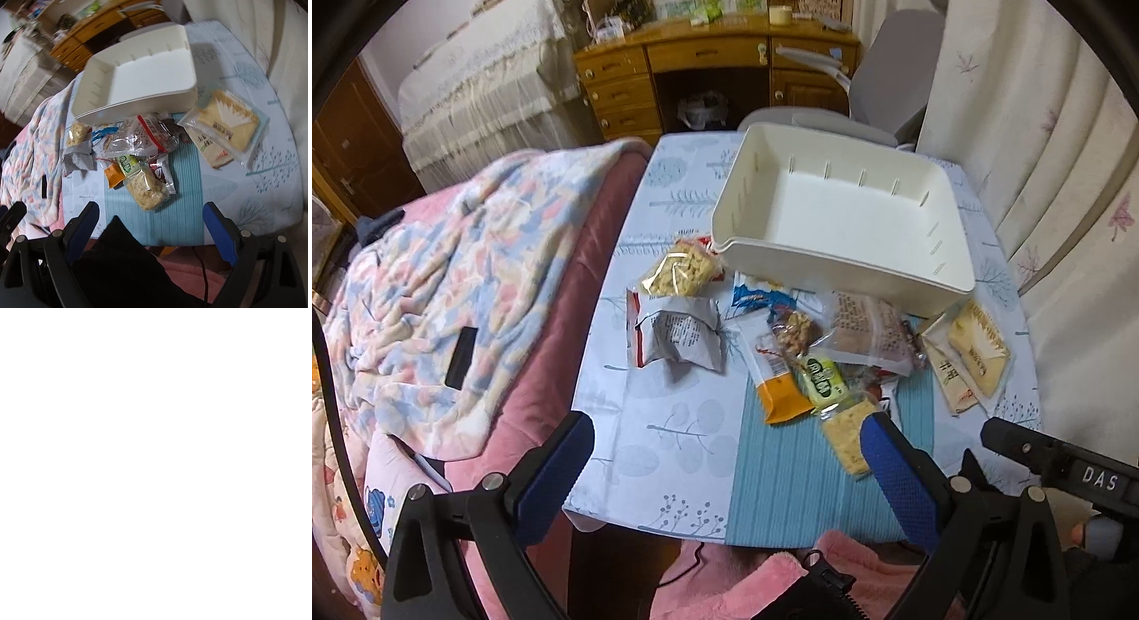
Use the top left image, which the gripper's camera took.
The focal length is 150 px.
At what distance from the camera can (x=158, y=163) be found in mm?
282

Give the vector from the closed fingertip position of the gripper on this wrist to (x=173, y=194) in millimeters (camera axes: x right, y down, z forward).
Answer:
(38, 32, 143)

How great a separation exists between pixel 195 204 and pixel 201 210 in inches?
0.68

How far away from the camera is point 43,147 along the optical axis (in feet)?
2.41

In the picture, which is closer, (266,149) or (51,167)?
(266,149)

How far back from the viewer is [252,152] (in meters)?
0.23

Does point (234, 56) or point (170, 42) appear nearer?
point (234, 56)

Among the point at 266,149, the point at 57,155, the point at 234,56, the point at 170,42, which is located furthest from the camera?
the point at 57,155

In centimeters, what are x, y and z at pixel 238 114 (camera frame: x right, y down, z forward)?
(15.7, -7.5, 23.1)

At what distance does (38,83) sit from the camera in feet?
3.62

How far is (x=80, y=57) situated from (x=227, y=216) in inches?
65.33

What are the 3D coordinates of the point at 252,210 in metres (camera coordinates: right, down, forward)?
(0.184, 0.101, 0.210)

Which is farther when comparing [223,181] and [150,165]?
[150,165]

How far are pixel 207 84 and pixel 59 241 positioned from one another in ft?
1.20

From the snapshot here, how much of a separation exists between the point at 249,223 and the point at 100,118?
399 millimetres

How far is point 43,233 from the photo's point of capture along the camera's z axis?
0.60m

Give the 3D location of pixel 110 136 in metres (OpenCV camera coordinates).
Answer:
(-0.101, -0.042, 0.331)

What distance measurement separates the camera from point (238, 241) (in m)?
0.06

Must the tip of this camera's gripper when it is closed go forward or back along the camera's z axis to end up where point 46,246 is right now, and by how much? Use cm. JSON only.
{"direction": "back", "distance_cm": 7.7}

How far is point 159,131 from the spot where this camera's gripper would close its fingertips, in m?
0.16

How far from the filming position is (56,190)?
60.4 centimetres

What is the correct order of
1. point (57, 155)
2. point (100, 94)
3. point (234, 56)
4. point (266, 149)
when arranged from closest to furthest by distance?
point (266, 149)
point (234, 56)
point (100, 94)
point (57, 155)

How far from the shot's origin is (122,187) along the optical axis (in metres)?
0.32

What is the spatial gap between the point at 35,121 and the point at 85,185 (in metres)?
0.98

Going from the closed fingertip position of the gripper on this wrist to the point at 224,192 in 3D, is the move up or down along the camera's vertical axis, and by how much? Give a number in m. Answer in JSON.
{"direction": "down", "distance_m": 0.026}

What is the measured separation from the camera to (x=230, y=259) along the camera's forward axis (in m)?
0.06

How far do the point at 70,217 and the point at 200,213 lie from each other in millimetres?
383
